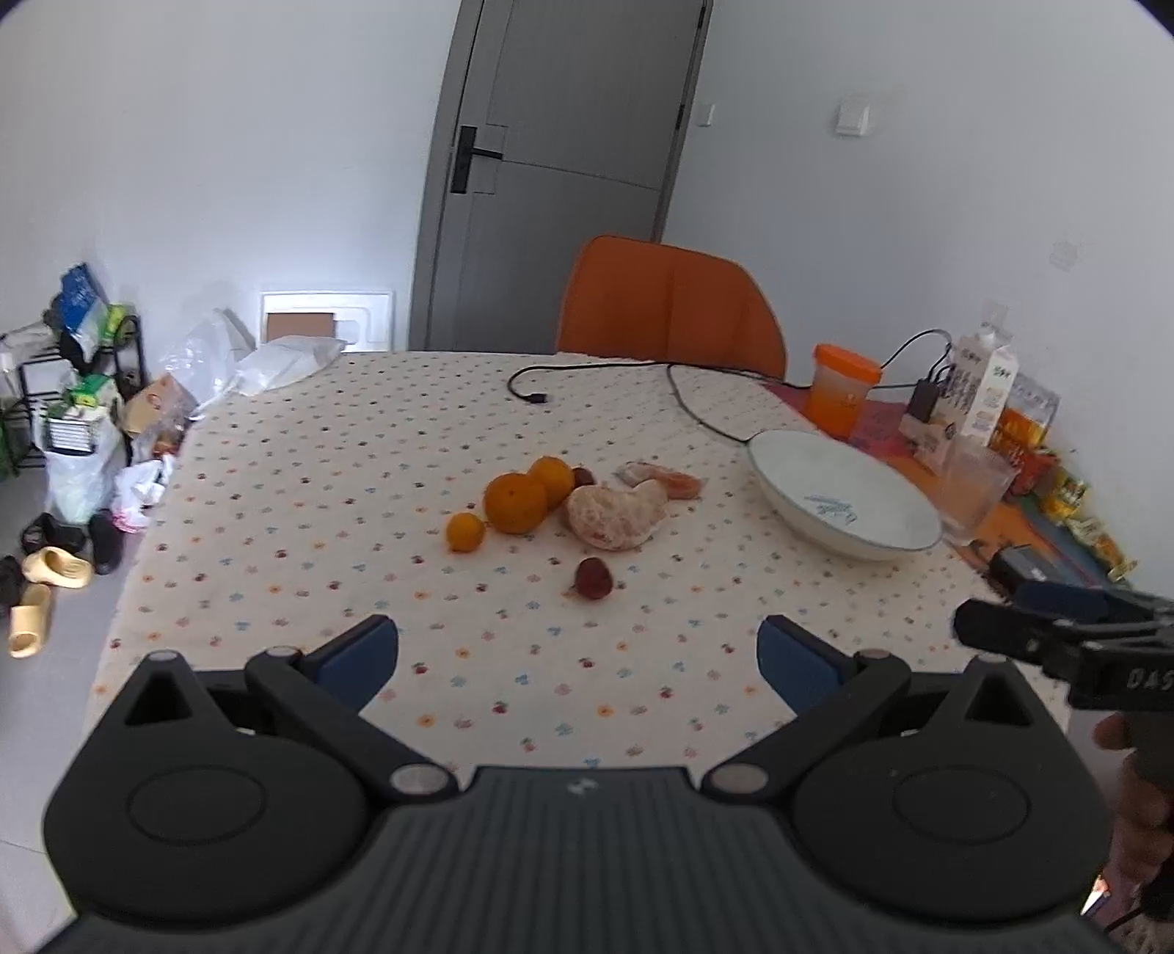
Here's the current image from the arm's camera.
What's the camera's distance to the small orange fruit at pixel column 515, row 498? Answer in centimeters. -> 35.9 centimeters
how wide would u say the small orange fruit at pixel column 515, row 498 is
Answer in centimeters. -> 4.3 centimeters
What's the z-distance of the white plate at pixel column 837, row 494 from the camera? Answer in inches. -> 20.2 inches
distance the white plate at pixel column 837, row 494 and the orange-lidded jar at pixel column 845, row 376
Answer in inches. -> 9.0 inches
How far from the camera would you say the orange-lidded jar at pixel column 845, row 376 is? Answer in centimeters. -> 65.4 centimeters
